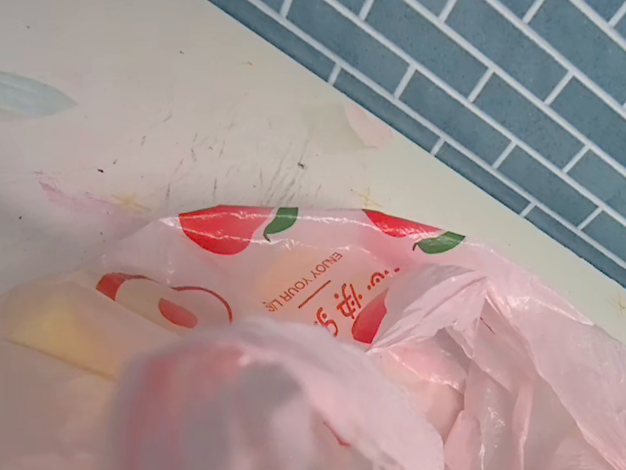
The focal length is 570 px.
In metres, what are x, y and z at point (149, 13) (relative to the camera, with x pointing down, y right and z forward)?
(-0.156, -0.125, 0.544)

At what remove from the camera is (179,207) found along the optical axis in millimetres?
425

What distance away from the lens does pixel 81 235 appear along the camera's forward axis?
38.0cm

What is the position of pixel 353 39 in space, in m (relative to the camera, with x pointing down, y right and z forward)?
(-0.167, 0.045, 0.608)

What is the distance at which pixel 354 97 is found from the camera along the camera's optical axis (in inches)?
25.12

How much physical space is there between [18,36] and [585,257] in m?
0.58

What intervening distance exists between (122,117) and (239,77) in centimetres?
12.3

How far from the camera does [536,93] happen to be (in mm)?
585

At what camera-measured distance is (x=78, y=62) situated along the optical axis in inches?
18.63

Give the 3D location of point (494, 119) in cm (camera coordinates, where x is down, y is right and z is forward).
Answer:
(-10.7, 19.0, 61.1)

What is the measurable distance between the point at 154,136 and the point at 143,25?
0.11 m

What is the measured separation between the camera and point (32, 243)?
36.3 centimetres

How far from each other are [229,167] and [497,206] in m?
0.29

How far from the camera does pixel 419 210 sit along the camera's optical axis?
54.7cm

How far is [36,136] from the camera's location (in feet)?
1.36

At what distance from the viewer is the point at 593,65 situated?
0.55 m
